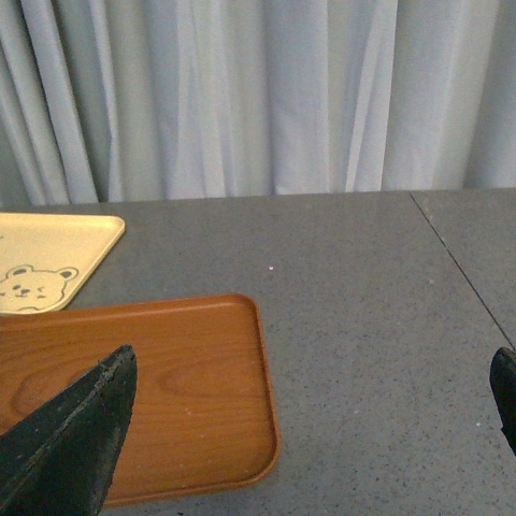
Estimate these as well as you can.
left shift needed to align gripper with the brown wood-grain tray at (203,432)?
Answer:
Yep
I'm the arm. In my wrist camera, how far is the brown wood-grain tray at (203,432) above or below where I'm pointing? (Unit: cm)
Answer:
Down by 22.4 centimetres
Checking: how far is the brown wood-grain tray at (203,432) from my camera right now? (Unit: cm)
Answer:
34.8 centimetres
